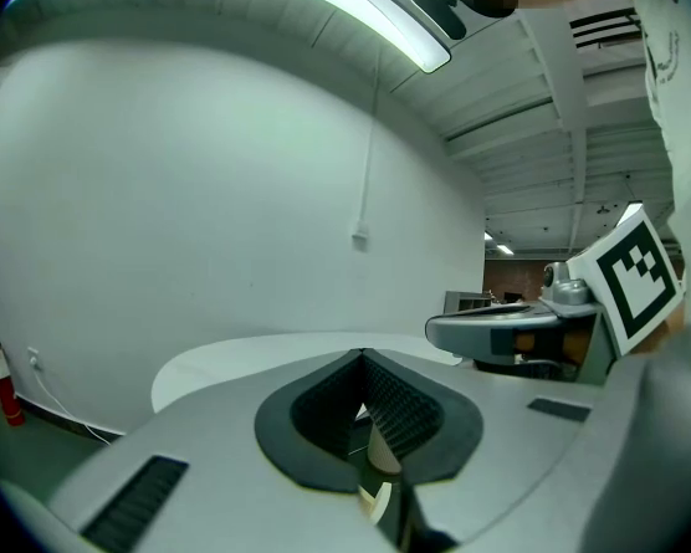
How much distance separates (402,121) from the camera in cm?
111.6

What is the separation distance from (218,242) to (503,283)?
6.51m

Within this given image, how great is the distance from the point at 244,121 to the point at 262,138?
0.417 ft

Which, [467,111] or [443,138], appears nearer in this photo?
[467,111]

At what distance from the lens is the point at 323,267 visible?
921 millimetres

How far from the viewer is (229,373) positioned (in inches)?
17.89

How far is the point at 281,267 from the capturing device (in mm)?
818

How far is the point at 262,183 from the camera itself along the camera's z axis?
2.412 ft

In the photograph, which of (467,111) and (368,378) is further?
(467,111)

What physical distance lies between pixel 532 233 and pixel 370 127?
454.5cm

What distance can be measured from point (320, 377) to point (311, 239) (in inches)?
32.93

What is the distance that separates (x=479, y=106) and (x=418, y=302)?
5.422ft

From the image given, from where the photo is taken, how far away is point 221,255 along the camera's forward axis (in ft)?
2.26

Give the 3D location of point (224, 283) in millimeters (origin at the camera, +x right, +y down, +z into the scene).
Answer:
(-495, 37, 704)

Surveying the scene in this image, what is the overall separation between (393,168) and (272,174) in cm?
77.8

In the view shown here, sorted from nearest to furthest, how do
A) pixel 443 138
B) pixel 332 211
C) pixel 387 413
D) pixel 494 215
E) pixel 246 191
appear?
pixel 387 413 → pixel 246 191 → pixel 332 211 → pixel 443 138 → pixel 494 215

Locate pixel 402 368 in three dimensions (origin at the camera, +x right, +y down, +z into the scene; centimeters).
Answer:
(2.8, 4.7, 8.8)

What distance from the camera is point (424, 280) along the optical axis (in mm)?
1324

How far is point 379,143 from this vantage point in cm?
102.6

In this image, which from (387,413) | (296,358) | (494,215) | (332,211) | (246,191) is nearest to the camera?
(387,413)

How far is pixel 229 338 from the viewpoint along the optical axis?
28.44 inches

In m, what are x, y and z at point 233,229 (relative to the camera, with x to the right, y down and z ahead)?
(-0.465, -0.187, 0.700)

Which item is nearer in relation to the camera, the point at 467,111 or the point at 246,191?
the point at 246,191
